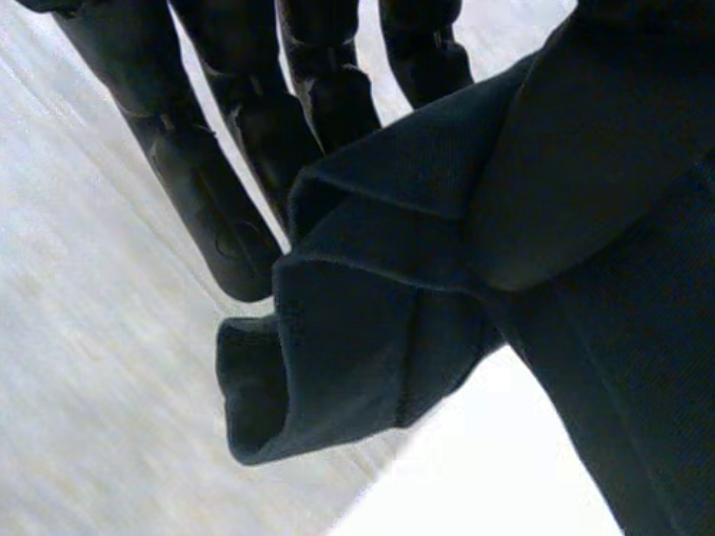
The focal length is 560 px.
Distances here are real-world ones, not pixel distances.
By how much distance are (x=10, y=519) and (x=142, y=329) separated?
201 mm

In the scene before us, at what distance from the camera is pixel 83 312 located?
1.896 ft

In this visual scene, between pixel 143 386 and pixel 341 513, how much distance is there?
0.254m

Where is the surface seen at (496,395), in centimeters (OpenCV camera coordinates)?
(15.1, 13.8, 59.7)

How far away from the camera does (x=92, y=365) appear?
0.570 meters

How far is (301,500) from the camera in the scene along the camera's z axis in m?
0.609

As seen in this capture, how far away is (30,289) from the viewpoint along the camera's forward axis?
567 millimetres

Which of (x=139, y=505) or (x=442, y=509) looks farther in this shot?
(x=139, y=505)

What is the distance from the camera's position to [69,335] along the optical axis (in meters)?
0.569

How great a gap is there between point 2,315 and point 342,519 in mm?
402

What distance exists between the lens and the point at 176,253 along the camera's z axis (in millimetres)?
621

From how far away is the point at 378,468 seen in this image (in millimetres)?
647

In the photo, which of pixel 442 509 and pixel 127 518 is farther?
pixel 127 518

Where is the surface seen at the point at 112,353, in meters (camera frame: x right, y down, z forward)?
(-0.246, 0.087, 0.579)

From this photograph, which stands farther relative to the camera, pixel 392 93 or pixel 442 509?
pixel 392 93

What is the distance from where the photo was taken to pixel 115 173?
0.618m

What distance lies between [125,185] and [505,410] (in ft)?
1.521

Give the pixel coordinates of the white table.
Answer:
[482, 533]
